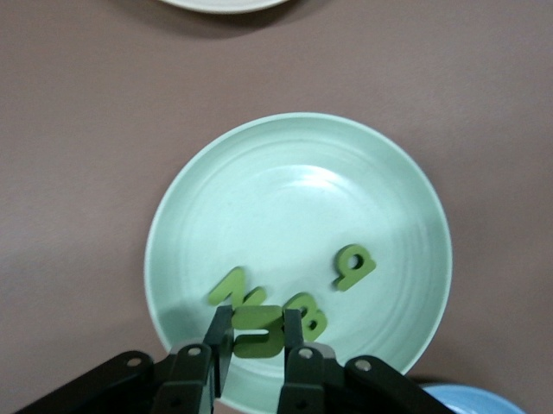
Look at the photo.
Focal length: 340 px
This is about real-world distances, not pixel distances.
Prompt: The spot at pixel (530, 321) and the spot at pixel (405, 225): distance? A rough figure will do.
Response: 0.14 m.

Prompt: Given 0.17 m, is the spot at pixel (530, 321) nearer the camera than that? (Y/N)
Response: N.

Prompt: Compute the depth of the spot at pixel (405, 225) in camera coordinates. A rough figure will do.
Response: 0.23 m.

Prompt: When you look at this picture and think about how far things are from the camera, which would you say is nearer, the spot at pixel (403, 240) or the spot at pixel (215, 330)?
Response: The spot at pixel (215, 330).

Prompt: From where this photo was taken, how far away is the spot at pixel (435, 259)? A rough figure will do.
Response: 0.23 m.

